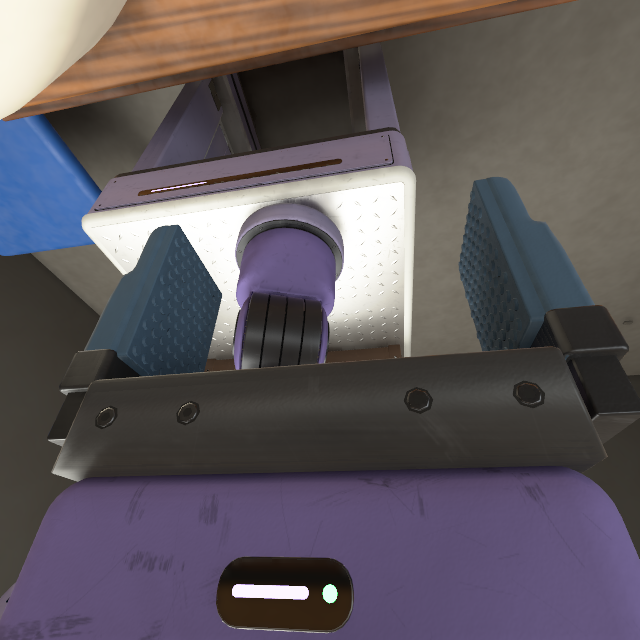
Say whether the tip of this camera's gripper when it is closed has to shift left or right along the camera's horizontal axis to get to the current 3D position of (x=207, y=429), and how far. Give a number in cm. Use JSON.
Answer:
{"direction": "left", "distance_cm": 2.3}

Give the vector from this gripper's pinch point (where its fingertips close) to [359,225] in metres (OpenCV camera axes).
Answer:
(0.064, -0.133, 0.475)

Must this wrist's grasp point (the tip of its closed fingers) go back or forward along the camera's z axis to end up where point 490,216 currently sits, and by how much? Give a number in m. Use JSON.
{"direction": "back", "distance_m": 0.033}

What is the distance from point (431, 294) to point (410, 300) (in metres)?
1.497

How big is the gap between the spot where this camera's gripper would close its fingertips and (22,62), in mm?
505

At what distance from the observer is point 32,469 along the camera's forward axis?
1.888 metres

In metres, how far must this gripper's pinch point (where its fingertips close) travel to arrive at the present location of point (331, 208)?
0.476

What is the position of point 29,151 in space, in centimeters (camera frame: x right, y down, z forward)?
(-81.7, -47.4, 100.8)

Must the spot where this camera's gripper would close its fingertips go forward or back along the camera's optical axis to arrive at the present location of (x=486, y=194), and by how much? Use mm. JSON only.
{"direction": "back", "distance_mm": 28}

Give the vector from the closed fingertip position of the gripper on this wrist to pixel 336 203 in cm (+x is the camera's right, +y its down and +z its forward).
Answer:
(2.4, -15.9, 44.2)

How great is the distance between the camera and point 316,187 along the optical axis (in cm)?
55.1

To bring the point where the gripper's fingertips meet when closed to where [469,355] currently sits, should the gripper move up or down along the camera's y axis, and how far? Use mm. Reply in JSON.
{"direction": "down", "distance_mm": 33}

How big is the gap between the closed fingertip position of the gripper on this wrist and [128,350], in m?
0.072

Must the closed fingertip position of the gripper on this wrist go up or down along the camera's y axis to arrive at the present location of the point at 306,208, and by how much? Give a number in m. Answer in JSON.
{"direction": "up", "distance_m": 0.151}

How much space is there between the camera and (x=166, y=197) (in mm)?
600

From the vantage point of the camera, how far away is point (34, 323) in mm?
1971

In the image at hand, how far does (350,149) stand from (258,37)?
9.94 inches

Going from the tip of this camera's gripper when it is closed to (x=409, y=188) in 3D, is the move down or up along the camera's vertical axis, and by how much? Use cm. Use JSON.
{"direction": "up", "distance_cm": 17.5}

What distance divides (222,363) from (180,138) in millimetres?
573

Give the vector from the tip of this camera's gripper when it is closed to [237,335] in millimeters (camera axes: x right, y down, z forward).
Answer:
(-111, 47, 344)
